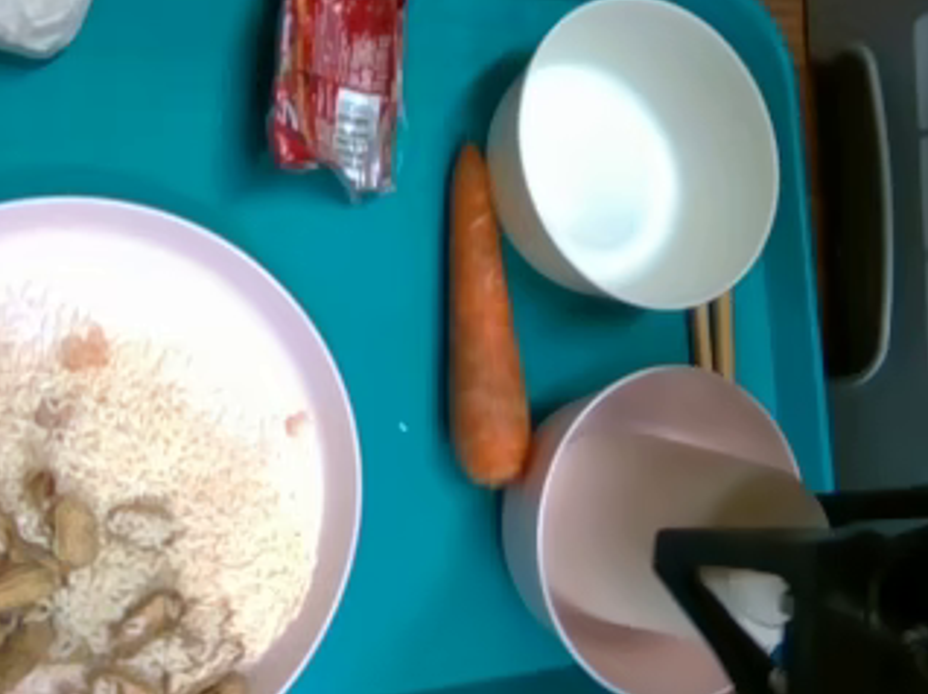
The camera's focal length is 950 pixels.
Operator: Does the bowl at [631, 150] fit in 3 inches of space side to side? True or false?
Robot: False.
